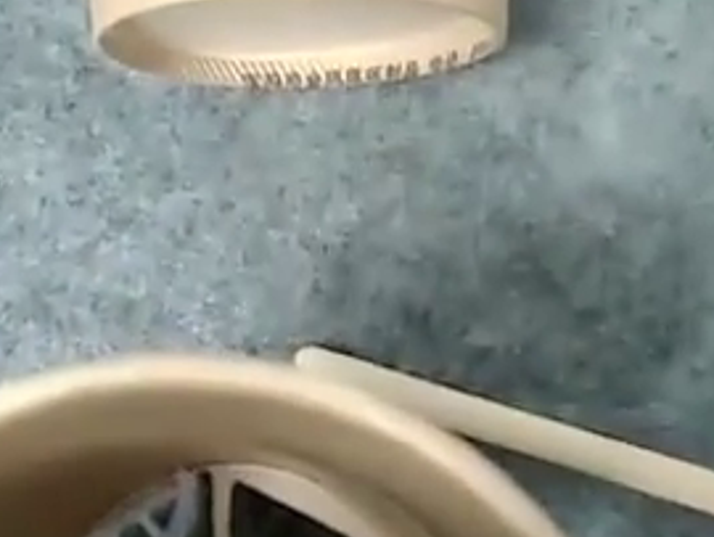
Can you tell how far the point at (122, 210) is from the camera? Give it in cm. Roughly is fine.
17 centimeters
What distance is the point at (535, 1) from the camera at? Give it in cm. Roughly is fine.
17 centimeters
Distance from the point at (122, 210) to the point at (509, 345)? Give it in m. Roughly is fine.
0.06 meters
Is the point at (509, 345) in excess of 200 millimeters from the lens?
no
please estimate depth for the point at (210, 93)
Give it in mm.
169 millimeters
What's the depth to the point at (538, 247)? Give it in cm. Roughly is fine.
16 centimeters
